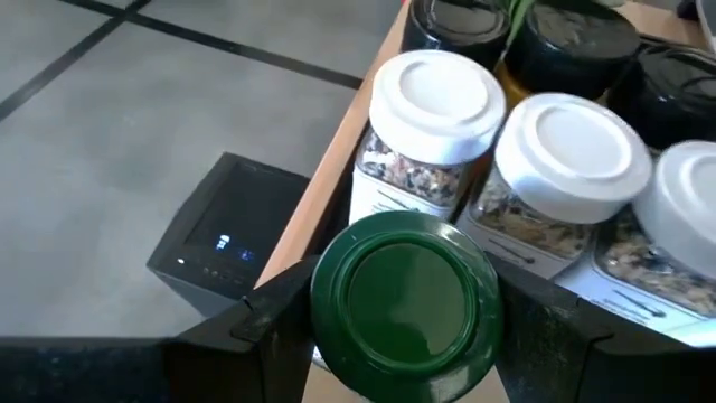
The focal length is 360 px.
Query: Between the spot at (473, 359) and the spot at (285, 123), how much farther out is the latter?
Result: 129.7 centimeters
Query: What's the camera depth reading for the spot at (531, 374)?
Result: 7.3 centimeters
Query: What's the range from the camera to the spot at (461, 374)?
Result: 7.8 centimeters
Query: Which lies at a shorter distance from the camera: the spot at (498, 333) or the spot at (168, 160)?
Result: the spot at (498, 333)
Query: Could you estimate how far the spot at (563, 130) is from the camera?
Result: 11.4 centimeters
